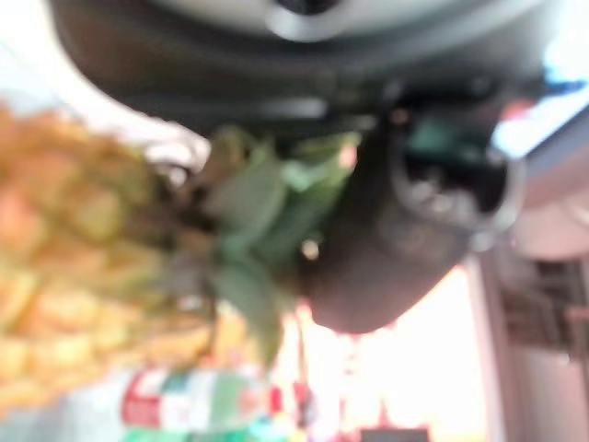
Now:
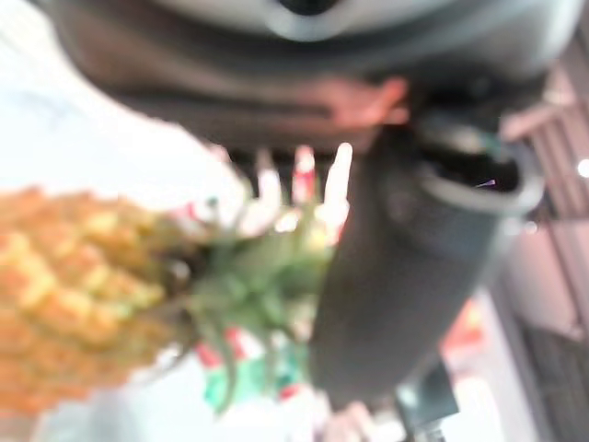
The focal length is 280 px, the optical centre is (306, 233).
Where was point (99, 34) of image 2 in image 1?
on the gripper
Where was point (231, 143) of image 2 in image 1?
on the gripper
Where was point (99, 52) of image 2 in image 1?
on the gripper
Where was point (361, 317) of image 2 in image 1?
on the gripper
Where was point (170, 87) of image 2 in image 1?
on the gripper
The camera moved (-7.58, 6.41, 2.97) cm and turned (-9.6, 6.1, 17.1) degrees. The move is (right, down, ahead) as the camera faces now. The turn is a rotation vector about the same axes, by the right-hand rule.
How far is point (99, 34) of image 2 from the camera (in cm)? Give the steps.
Match in image 1: it moves with the camera, so can't triangulate
Estimated depth ≈ 4.3 cm
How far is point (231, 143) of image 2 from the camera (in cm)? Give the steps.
Match in image 1: it moves with the camera, so can't triangulate
Estimated depth ≈ 6.7 cm
